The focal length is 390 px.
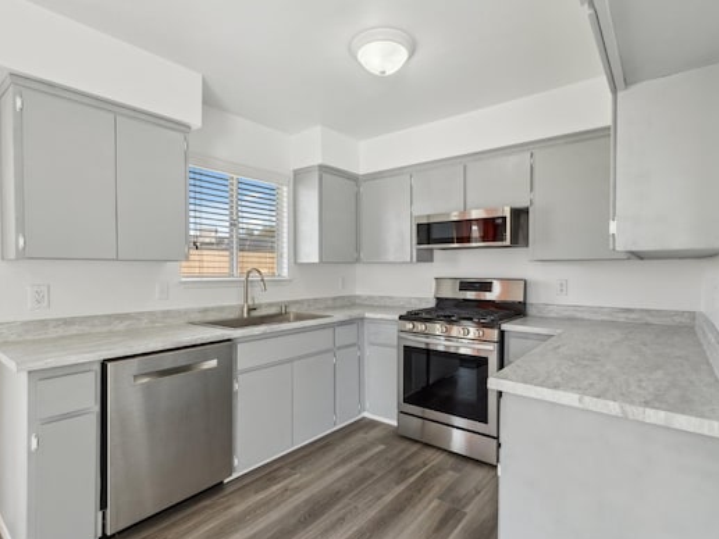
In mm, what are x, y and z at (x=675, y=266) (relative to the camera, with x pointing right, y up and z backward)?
(2093, 23, -2482)

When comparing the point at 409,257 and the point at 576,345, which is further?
the point at 409,257

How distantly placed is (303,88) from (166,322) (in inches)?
73.8

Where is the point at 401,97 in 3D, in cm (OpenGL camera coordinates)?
(31, 126, -288)

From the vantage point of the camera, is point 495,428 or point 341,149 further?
point 341,149

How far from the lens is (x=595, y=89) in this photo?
251 cm

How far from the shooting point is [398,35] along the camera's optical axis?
2.04m

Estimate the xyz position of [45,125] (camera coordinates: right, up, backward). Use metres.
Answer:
(-1.54, 0.71, -2.01)

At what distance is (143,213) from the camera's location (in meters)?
2.36

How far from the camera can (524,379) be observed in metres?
1.25

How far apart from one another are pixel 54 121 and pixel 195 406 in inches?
64.6

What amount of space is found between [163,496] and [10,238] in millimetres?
1528

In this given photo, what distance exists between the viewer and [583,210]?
2572mm

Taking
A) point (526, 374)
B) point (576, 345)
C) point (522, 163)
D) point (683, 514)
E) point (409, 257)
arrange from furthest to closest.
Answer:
point (409, 257) > point (522, 163) > point (576, 345) > point (526, 374) > point (683, 514)

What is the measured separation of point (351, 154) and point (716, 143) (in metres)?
2.98

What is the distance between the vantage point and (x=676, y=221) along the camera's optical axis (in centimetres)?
115

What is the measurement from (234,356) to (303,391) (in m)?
0.69

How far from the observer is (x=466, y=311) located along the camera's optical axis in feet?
10.2

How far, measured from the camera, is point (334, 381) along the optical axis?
319 cm

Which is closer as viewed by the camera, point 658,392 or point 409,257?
point 658,392

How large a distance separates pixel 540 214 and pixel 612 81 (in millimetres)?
1661

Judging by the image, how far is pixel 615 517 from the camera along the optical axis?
3.51 feet

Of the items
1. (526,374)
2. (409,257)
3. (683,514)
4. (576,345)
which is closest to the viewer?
(683,514)
